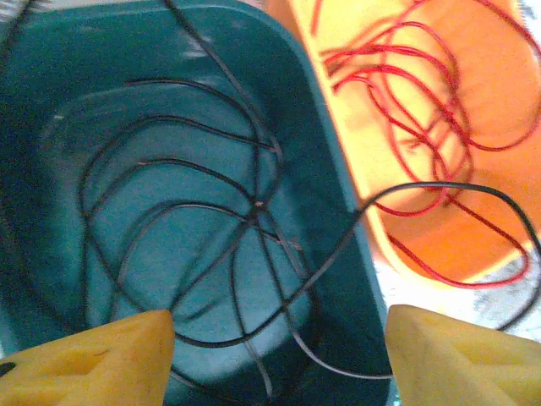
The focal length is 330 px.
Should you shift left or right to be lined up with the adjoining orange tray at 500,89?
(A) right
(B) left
A
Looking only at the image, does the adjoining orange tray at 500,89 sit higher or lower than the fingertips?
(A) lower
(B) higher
B
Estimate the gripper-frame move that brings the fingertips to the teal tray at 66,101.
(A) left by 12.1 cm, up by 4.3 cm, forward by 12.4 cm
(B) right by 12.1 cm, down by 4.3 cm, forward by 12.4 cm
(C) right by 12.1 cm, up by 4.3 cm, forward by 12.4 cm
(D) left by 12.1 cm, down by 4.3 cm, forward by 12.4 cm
A
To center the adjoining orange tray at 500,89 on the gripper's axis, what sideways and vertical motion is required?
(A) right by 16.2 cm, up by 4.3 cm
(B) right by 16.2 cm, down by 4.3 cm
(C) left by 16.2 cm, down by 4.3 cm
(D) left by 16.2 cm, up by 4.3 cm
A
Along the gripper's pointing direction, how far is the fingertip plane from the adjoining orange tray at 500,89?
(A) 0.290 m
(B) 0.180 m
B
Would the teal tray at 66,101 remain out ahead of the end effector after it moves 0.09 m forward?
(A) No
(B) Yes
B
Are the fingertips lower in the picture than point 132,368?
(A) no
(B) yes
A
